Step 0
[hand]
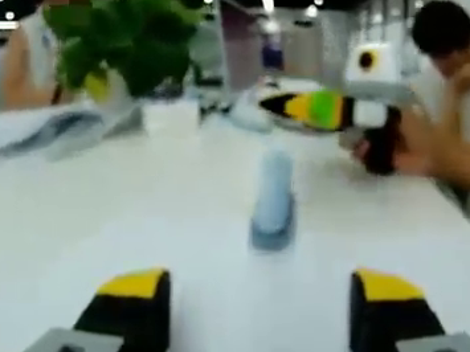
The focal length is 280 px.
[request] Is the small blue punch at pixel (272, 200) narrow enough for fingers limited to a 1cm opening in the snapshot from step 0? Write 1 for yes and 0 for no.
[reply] 0
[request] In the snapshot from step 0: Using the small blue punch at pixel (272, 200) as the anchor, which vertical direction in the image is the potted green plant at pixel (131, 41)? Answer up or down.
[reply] up
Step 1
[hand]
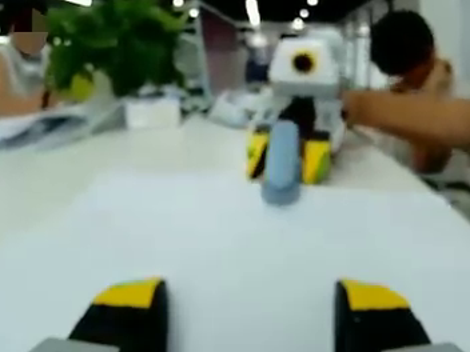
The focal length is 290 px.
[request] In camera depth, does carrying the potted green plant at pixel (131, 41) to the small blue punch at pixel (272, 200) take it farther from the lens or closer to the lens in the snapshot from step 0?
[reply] closer
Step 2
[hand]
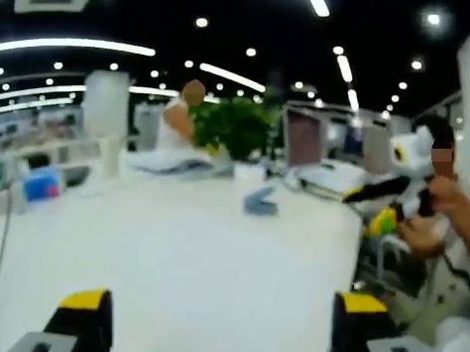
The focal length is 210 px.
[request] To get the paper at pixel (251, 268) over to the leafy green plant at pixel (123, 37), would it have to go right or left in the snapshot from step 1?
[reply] left
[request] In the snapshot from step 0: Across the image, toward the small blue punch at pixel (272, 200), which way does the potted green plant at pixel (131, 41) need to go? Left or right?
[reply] right
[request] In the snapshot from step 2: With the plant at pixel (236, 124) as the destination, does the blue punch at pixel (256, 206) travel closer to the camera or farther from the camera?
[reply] farther
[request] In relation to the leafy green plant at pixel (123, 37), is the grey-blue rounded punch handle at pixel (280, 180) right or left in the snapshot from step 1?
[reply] right
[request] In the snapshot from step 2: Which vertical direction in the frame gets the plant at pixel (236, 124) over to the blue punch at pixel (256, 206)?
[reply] down
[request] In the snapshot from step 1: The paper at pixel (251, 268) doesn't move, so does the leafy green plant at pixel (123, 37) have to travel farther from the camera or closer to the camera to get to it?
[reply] closer
